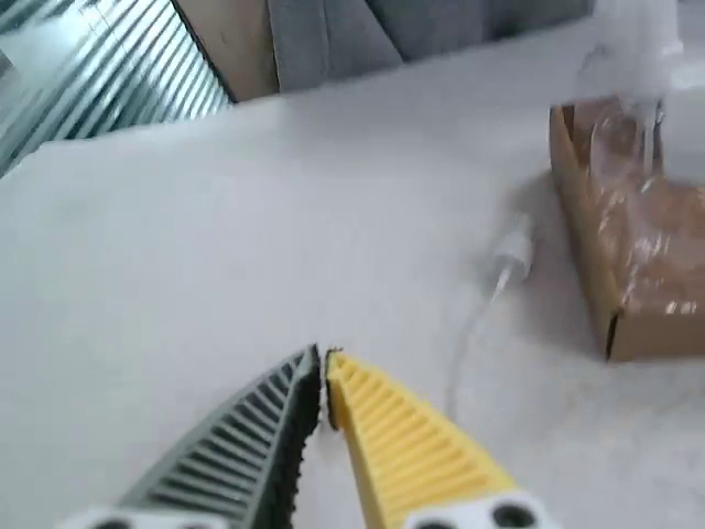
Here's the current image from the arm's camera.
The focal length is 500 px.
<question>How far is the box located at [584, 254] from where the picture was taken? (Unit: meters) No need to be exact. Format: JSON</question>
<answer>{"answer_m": 0.26}</answer>
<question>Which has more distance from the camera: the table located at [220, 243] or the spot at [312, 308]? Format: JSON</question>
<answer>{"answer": "table located at [220, 243]"}</answer>
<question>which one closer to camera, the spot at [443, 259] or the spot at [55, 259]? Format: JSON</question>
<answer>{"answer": "spot at [443, 259]"}</answer>
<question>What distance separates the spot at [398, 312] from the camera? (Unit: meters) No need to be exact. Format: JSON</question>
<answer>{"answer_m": 0.30}</answer>
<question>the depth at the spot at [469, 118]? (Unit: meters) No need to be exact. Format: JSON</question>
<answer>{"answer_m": 0.38}</answer>
